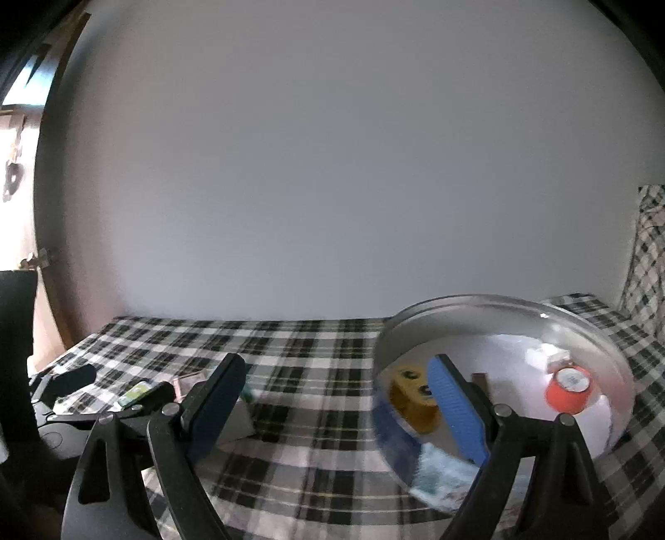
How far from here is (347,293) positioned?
0.402 meters

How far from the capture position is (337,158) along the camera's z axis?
0.338 metres

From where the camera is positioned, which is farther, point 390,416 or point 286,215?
point 286,215

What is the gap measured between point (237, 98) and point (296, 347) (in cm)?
41.0

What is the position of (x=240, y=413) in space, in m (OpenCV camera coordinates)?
(-0.081, 0.108, 0.188)

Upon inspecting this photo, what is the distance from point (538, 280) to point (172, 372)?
0.612m

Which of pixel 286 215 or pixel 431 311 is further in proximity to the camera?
pixel 286 215

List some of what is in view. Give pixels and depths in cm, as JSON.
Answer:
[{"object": "yellow block", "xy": [412, 395], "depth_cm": 17.7}, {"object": "tin", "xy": [503, 308], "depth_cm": 27.7}]

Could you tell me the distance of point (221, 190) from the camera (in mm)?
368

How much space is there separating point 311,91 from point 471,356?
428 mm

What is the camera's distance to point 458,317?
0.976ft

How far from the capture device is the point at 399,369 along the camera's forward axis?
0.214 meters

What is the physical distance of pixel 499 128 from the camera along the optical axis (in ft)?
0.944

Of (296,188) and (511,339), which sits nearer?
(511,339)

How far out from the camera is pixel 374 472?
0.497ft

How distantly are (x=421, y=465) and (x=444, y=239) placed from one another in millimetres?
326

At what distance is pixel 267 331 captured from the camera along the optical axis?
0.390 m

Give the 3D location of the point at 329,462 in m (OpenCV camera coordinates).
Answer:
(-0.004, 0.136, 0.164)
